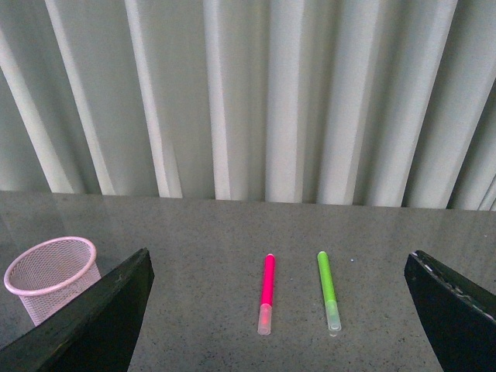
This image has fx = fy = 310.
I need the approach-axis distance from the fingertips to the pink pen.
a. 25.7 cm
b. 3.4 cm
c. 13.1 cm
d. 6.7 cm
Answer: a
